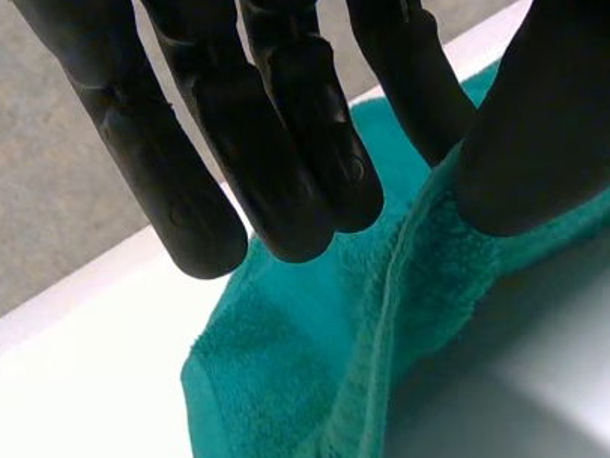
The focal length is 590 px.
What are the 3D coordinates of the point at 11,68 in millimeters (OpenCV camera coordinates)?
(-295, -162, 638)

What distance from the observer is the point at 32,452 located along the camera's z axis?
32.4cm

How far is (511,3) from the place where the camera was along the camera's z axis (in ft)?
2.54

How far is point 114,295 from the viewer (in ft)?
1.72

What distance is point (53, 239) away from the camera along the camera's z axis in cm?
68.3

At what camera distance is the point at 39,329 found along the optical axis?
1.792 ft

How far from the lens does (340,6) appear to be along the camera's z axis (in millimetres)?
714

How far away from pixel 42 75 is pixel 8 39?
43 mm

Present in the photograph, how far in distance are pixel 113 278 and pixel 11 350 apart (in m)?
0.10

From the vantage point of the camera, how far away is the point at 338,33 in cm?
72.1

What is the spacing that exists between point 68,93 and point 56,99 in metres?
0.01

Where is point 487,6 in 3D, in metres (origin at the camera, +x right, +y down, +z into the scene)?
(0.238, -0.289, 0.765)

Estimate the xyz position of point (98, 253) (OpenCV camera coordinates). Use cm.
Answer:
(-23.3, 2.9, 69.7)

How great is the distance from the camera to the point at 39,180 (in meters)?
0.67

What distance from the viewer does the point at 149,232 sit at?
65.9 cm
